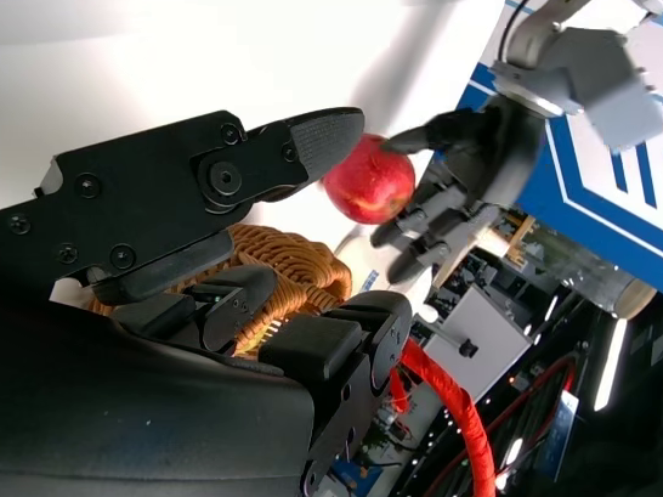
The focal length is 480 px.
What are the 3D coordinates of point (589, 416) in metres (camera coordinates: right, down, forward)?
(2.405, 1.565, 4.458)

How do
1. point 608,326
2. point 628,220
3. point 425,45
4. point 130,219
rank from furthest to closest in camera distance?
1. point 608,326
2. point 628,220
3. point 425,45
4. point 130,219

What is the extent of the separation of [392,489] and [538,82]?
5.648 meters

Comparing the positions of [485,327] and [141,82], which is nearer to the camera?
[141,82]

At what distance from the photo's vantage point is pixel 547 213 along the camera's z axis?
4.170ft

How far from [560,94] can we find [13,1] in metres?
0.316

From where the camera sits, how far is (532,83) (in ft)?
1.111

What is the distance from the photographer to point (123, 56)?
197mm

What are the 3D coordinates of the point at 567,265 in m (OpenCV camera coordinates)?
(0.821, 0.060, 1.686)

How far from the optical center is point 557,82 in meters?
0.326

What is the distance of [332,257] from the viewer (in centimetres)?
25.7

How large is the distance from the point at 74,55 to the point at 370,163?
233 mm

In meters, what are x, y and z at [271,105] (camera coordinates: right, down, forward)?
(-0.038, -0.090, 0.302)

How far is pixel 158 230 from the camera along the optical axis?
8.2 centimetres

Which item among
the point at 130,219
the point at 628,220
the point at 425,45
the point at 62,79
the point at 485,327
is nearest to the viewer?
the point at 130,219

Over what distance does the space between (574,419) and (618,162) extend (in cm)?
420.3

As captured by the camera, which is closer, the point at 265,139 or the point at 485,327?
the point at 265,139

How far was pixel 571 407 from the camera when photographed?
4476mm

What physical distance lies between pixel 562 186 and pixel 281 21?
1.123 meters

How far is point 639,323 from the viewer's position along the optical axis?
4.811 meters

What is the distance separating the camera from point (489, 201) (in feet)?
1.212

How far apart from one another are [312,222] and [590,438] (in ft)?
15.676

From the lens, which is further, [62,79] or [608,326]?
[608,326]
